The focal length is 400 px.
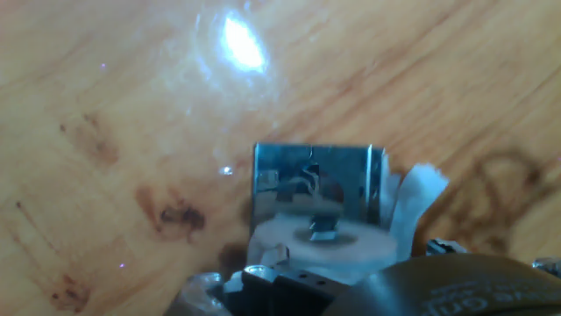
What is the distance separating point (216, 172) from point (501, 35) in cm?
25.8

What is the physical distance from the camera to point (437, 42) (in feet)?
1.054

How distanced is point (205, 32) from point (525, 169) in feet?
0.942

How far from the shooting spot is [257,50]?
0.307m

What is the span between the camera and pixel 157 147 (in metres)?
0.307

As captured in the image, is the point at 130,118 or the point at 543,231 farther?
the point at 543,231

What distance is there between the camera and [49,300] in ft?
1.015

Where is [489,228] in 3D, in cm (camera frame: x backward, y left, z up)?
(-34.1, -17.4, -5.8)

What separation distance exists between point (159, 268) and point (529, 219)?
313mm

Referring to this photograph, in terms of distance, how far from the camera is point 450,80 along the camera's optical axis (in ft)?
1.068

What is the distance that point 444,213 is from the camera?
0.336m

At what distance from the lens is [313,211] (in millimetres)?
318

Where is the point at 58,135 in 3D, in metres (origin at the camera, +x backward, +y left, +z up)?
(-0.298, 0.170, 0.019)

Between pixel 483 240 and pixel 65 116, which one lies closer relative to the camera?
pixel 65 116

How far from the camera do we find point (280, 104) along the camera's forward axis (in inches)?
12.32

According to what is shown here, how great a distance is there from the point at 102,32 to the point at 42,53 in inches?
1.78

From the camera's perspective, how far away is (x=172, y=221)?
0.313m

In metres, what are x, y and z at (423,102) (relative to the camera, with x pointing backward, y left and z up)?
(-0.325, -0.112, 0.048)

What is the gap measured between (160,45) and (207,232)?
0.148m

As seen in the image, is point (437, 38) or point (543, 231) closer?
point (437, 38)

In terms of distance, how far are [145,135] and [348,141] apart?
16.0cm
